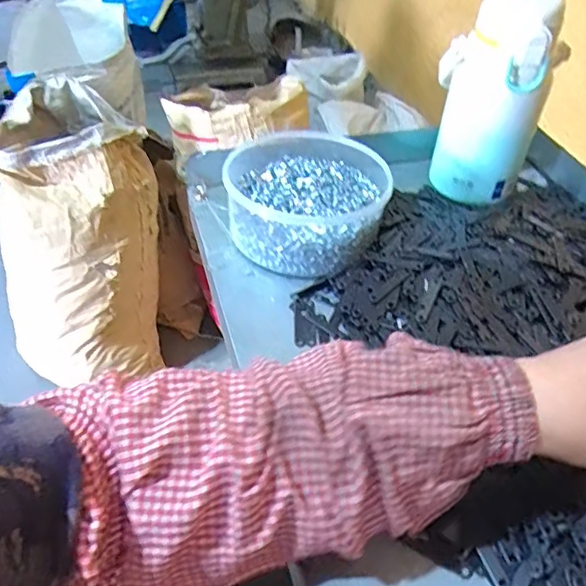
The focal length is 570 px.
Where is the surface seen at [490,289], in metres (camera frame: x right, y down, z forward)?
(0.165, -0.003, 0.479)

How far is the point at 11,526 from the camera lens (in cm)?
22.2

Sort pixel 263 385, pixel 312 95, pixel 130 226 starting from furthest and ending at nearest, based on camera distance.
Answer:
1. pixel 312 95
2. pixel 130 226
3. pixel 263 385

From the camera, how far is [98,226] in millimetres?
1146

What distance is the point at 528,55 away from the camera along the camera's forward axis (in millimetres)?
498

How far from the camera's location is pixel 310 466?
283 mm

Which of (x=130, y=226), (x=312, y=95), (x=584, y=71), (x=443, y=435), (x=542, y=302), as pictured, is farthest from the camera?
(x=312, y=95)

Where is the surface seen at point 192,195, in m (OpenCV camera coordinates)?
(-0.106, -0.103, 0.606)

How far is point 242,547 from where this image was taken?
0.912 feet

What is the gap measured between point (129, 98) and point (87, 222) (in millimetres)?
532

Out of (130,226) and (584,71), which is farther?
(584,71)

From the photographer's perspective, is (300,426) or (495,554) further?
(495,554)

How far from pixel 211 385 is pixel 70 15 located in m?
1.661

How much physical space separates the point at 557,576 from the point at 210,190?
0.456 metres

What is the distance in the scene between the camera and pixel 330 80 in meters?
2.195

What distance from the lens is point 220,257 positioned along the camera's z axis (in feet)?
1.737

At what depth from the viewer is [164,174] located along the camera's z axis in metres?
1.427

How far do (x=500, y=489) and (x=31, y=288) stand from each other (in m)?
1.148

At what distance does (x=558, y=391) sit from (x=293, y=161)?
0.360 meters

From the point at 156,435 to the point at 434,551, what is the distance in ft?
0.598

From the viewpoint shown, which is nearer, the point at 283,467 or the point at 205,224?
the point at 283,467

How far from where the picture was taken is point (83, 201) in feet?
3.866

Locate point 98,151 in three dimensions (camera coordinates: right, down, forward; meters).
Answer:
(-0.384, -0.279, 1.129)
